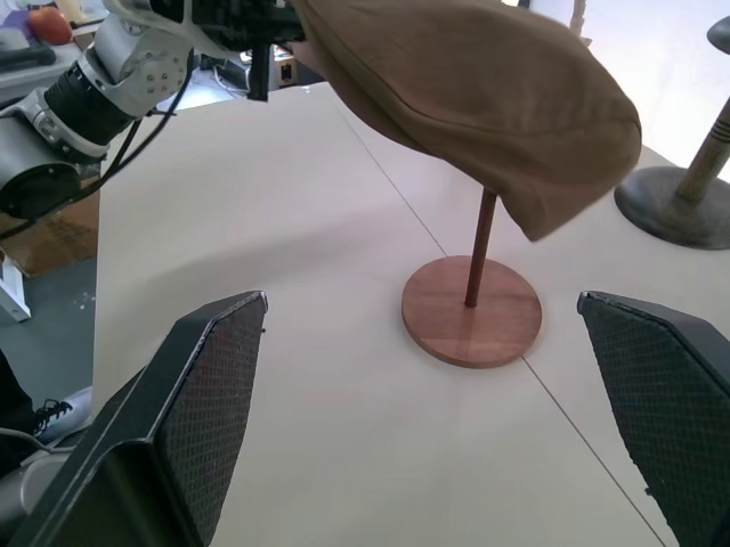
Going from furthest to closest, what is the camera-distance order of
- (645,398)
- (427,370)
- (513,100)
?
(427,370) → (513,100) → (645,398)

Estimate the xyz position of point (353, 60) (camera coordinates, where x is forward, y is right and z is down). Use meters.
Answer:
(0.235, -0.003, -0.111)

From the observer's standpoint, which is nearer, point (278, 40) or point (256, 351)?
point (256, 351)

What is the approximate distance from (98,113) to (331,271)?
0.26m

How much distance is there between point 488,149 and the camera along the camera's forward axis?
245 millimetres

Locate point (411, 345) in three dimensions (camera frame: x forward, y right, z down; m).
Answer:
(0.423, 0.049, 0.068)

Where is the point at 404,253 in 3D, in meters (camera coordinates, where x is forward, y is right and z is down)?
(0.511, 0.051, -0.022)

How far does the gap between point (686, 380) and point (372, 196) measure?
534 mm

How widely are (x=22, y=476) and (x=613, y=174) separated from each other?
550 millimetres

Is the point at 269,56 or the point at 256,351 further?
the point at 269,56

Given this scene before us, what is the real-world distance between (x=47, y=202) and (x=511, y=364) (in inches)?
16.09

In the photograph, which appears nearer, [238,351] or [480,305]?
[238,351]

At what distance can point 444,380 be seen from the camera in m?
0.40

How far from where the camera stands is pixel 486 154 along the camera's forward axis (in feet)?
0.81

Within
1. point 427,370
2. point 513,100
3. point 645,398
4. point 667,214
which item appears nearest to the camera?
point 645,398

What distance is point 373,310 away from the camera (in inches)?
17.89

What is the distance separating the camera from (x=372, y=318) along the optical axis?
44.7cm

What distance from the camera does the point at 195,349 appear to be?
0.07 meters

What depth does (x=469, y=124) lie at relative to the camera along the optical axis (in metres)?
0.24

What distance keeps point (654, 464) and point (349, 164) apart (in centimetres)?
59.6

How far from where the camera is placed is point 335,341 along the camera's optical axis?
42.9cm

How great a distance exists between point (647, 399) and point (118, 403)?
0.284ft

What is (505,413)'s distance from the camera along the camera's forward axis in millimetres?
372
